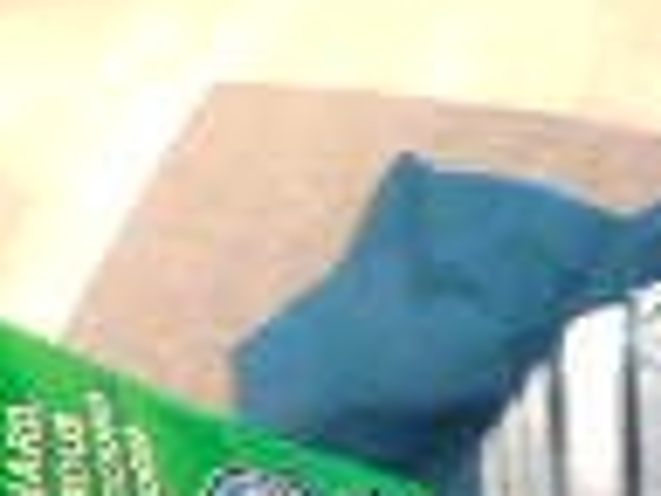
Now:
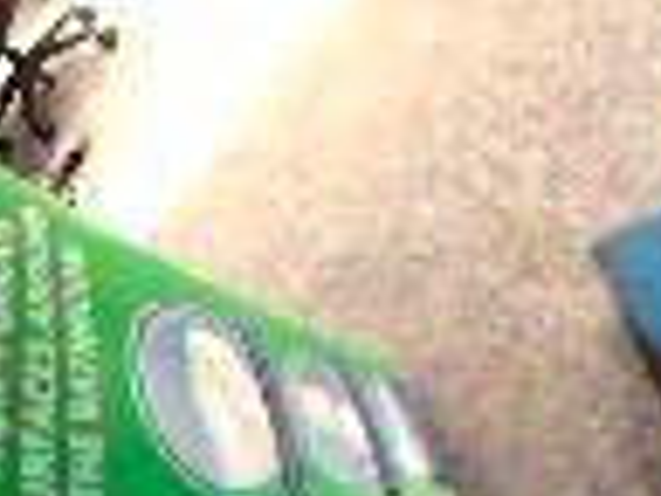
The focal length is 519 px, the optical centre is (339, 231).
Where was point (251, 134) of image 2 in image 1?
[82, 316]
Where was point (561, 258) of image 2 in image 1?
[216, 361]
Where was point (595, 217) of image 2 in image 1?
[228, 340]
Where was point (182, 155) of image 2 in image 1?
[39, 299]
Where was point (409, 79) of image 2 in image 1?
[154, 280]
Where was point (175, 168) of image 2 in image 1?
[34, 312]
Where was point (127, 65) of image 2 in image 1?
out of view
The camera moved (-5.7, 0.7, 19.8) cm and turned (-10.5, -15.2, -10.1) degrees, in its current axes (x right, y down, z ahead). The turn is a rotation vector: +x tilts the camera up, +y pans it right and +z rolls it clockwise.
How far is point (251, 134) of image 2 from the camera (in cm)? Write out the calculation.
In image 1: (82, 316)
Lens distortion: too large to triangulate
Depth ≈ 20.9 cm
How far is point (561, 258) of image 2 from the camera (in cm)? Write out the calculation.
In image 1: (216, 361)
Lens distortion: too large to triangulate
Depth ≈ 13.1 cm
